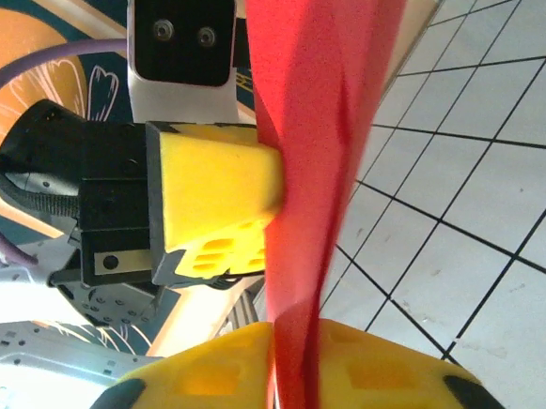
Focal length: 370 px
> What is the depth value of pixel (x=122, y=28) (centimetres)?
58.4 centimetres
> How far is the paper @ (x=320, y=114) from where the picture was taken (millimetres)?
73 millimetres
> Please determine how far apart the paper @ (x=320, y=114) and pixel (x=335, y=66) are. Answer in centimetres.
0.9 centimetres
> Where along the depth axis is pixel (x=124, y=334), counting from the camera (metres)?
0.748 metres
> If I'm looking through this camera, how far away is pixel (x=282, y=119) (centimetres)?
8.3 centimetres
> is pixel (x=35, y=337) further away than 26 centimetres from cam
Yes
